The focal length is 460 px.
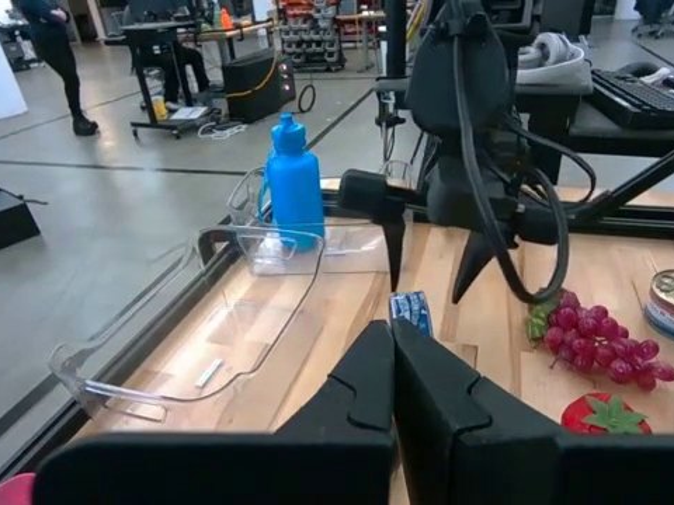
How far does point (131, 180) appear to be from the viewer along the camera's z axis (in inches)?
136.84

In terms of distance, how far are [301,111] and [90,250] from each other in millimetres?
2817

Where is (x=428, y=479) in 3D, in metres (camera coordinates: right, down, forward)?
(0.015, 0.037, 0.074)

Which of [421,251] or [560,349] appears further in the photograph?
[421,251]

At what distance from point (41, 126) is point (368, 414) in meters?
5.962

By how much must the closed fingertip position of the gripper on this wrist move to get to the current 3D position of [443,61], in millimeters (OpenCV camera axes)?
(53, -140, 174)

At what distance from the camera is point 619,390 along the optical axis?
0.422 meters

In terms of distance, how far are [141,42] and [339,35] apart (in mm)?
2577

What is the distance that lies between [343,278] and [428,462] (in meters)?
0.556

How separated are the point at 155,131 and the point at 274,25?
5.776ft

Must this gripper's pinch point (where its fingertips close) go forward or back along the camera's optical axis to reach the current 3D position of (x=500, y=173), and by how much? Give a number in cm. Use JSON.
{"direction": "forward", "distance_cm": 22.8}

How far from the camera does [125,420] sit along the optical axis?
0.448 meters

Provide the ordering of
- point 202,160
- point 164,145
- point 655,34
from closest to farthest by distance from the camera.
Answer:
point 202,160
point 164,145
point 655,34

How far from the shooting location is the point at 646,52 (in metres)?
4.748

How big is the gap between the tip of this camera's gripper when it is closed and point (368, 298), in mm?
480

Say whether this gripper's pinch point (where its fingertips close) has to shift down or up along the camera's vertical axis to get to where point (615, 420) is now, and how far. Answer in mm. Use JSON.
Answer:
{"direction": "down", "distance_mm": 104}

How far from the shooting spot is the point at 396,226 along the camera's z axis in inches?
15.11

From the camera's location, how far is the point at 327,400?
66 millimetres

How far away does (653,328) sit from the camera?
491 millimetres

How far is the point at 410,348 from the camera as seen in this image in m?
0.087

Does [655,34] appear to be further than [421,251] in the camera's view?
Yes

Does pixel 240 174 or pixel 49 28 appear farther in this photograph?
pixel 49 28

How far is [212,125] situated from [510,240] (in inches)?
173.19

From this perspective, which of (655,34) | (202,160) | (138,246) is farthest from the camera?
(655,34)

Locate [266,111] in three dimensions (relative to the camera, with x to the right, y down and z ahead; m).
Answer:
(-0.711, -1.420, 4.611)

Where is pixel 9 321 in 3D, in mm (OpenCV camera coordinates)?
(-1482, 315, 2075)

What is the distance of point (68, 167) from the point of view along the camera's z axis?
3823 millimetres
